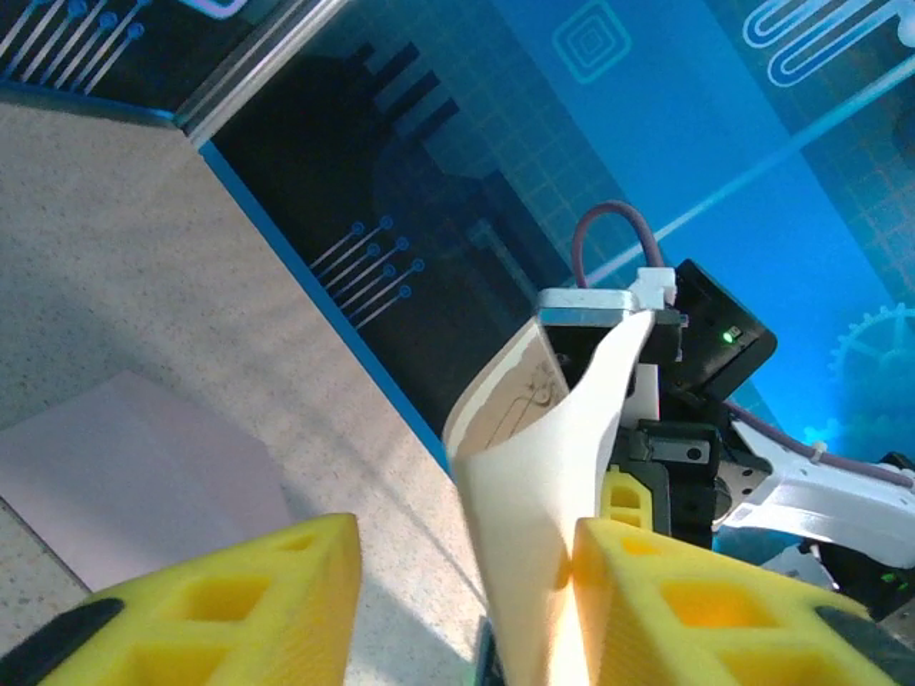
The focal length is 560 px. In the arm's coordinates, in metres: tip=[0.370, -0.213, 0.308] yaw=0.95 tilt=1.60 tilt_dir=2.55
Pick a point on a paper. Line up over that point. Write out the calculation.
Paper: at (529, 529)
Where the gripper would land: (464, 546)
Error right in the image ≈ 0.002 m
Error up in the image ≈ -0.002 m
Image right, in the arm's axes = (cos(yaw), sin(yaw)) = (cos(0.95), sin(0.95)) = (0.582, 0.813)
Image up, in the arm's axes = (-sin(yaw), cos(yaw)) = (-0.813, 0.582)
Move = error right × image right + error up × image up = 0.002 × (0.582, 0.813) + (-0.002) × (-0.813, 0.582) = (0.003, 0.000) m
Goal = tip + move = (0.370, -0.213) + (0.003, 0.000) = (0.373, -0.213) m
Distance to move = √(0.003² + 0.000²) = 0.003 m
Lined up to begin with (within 0.02 m)? 0.003 < 0.02, so yes
